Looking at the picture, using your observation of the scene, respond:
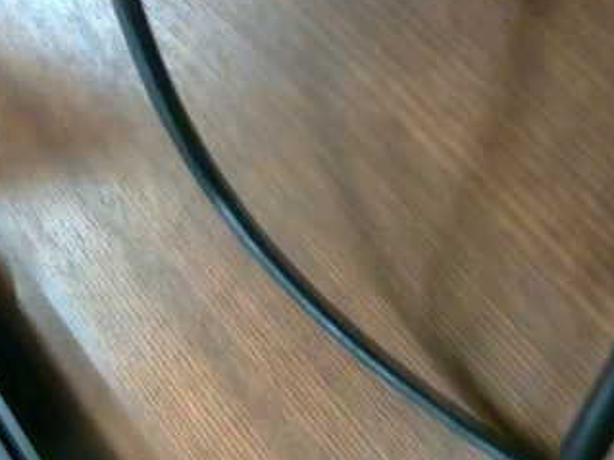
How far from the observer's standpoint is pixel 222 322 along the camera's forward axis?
18.1 cm

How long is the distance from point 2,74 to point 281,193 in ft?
0.41

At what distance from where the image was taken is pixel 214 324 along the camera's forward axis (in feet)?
0.60

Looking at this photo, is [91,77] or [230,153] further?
[91,77]

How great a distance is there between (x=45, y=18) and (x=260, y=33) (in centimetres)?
8.8

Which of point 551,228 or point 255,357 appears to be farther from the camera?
point 255,357

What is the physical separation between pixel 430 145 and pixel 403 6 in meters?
0.03

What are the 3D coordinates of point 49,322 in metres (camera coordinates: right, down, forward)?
(-0.094, 0.033, 0.217)

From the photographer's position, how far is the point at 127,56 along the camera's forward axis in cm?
19.4

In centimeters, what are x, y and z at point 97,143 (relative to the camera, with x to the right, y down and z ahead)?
(-6.9, -2.8, 20.1)

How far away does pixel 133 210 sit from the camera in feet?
0.64

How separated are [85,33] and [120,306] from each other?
90 millimetres

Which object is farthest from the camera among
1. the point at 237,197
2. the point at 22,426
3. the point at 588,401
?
the point at 22,426

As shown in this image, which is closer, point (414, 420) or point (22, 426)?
point (414, 420)

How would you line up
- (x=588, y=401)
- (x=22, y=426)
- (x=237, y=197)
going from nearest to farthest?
(x=588, y=401) → (x=237, y=197) → (x=22, y=426)

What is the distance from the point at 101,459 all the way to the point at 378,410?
10.7cm

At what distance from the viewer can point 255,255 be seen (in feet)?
0.56

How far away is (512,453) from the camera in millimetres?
144

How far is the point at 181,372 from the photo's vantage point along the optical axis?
0.619 feet

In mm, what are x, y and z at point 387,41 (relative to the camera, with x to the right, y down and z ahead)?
(19, -45, 155)

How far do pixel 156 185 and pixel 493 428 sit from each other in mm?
116

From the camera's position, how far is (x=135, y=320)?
19.7 centimetres

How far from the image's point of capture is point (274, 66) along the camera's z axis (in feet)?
0.56
